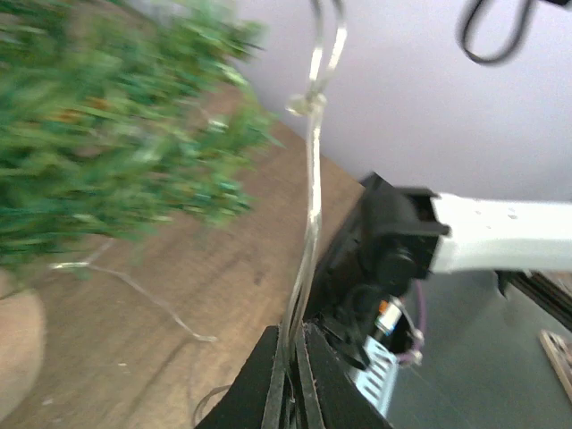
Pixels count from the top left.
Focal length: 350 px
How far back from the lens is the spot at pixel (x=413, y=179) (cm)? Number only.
63.8

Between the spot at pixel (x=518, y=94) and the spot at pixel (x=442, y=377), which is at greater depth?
spot at pixel (x=518, y=94)

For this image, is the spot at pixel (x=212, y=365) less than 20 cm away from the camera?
no

